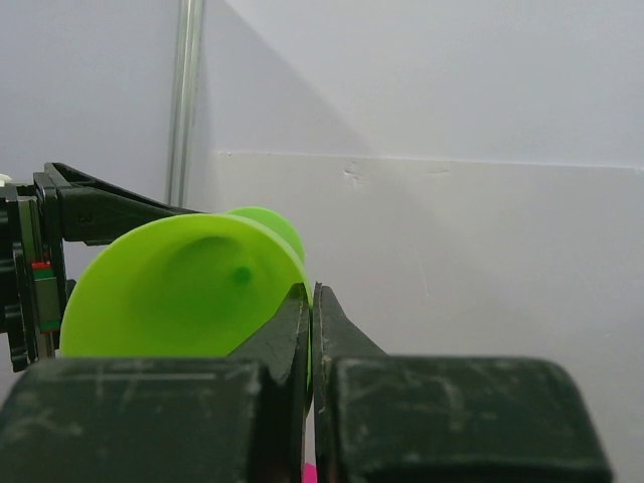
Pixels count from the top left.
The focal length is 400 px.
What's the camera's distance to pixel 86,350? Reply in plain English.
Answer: It's 5 inches away.
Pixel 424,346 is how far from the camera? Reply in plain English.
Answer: It's 20 inches away.
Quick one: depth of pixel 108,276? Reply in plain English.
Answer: Around 5 inches.
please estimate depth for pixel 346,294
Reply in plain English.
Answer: Estimated at 22 inches.
